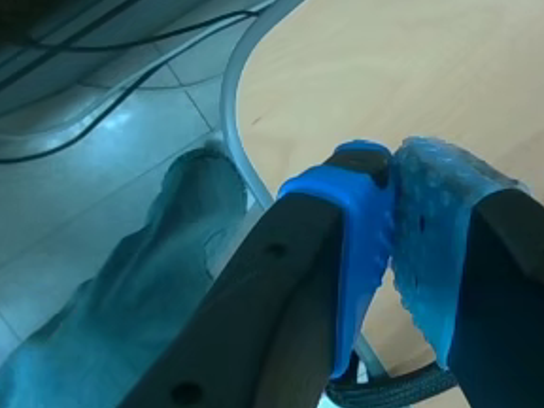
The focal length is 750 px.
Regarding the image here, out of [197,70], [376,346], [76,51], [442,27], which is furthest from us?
[197,70]

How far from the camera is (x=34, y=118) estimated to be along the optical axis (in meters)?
1.112

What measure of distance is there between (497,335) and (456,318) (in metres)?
0.014

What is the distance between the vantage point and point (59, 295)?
1.197 m

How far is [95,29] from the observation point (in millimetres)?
601

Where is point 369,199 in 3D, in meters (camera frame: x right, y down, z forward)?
(0.015, -0.001, 0.112)

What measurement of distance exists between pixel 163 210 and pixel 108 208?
0.274 m

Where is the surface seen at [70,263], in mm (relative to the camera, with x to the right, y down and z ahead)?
(-308, 90, 1180)

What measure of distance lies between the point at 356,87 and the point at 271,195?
0.212ft

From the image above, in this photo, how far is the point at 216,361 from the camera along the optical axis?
7.5cm

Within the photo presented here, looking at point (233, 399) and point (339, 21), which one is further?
point (339, 21)

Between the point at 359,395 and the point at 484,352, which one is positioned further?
the point at 359,395

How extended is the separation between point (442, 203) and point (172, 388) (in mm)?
55

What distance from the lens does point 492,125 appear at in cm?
33.4

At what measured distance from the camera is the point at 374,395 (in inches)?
14.25

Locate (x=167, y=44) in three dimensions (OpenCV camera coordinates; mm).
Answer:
(-149, -229, 1064)

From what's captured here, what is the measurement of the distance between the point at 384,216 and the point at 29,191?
3.593 feet

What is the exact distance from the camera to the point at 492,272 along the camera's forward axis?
9.8 centimetres

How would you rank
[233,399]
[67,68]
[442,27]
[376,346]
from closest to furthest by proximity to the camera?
1. [233,399]
2. [442,27]
3. [376,346]
4. [67,68]

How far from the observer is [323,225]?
0.099 meters

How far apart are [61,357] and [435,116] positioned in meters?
0.441

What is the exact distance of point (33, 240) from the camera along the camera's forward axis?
117.2 cm

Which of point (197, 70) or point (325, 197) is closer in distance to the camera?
point (325, 197)
